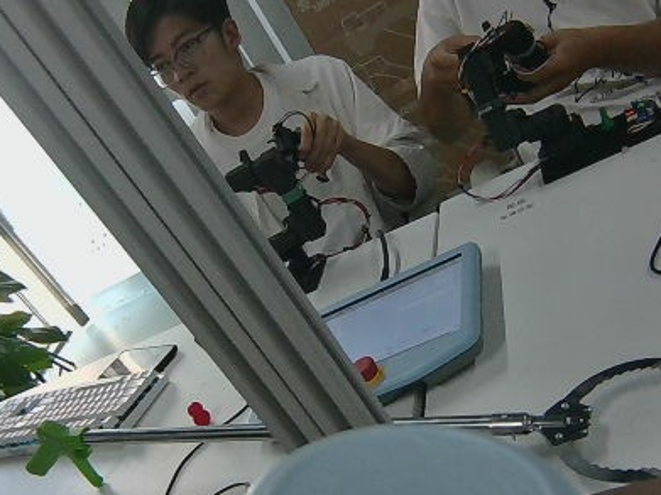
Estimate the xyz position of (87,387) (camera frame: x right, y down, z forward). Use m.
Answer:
(-0.392, 0.226, 1.265)

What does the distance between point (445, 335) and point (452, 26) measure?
81.0 cm

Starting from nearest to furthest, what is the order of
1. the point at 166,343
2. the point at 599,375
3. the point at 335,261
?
the point at 599,375, the point at 335,261, the point at 166,343

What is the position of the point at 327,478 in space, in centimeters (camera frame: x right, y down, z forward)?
(-0.1, 3.8, 12.7)

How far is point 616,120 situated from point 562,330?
38.7cm

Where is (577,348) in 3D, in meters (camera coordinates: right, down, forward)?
(0.237, 0.097, 0.746)

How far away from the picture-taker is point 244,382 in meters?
0.458

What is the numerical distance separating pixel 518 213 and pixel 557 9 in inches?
20.52

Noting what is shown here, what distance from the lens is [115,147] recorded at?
390 mm

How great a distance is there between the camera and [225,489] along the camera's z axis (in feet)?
2.843

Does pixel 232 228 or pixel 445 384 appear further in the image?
pixel 445 384

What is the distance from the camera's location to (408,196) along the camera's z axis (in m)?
1.476

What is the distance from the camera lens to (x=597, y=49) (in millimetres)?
1213

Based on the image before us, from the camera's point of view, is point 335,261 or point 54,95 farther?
point 335,261

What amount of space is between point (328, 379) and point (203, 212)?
122 millimetres

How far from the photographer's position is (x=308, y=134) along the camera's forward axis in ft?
4.014

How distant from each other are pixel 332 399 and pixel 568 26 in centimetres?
110.1

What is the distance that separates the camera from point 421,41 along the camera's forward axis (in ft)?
4.997

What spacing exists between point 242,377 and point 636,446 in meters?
0.344

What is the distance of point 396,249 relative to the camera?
44.73 inches

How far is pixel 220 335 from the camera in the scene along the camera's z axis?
0.443m

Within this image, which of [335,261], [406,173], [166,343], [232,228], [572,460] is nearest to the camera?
[232,228]

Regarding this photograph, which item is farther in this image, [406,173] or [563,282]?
[406,173]
